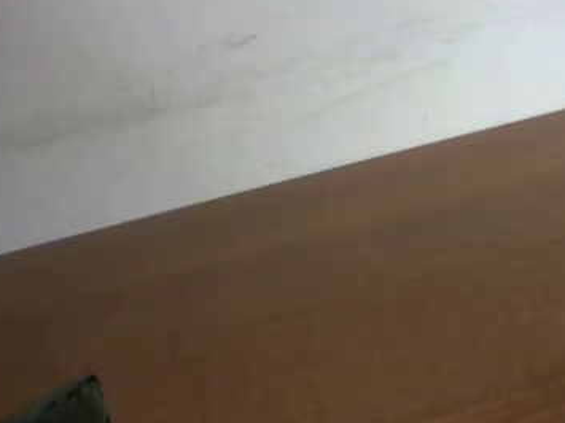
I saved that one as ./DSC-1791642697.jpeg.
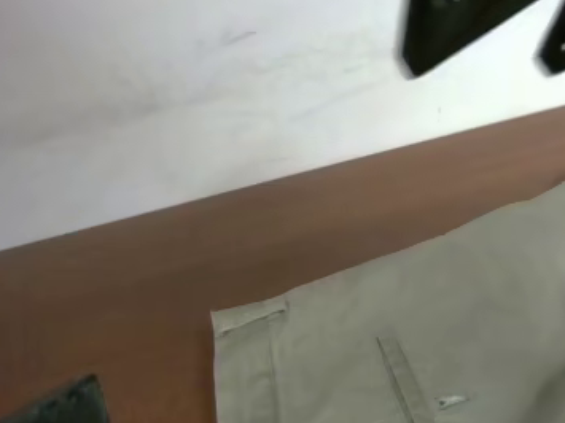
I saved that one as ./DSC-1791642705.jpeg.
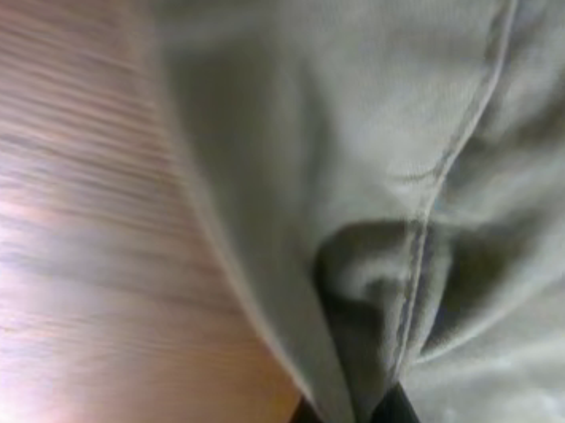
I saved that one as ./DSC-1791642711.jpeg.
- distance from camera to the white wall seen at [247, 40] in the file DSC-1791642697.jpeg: 565 millimeters.
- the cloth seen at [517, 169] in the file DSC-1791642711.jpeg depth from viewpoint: 102 millimeters.
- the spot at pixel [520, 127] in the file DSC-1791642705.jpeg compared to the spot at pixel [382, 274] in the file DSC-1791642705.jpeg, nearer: The spot at pixel [382, 274] in the file DSC-1791642705.jpeg.
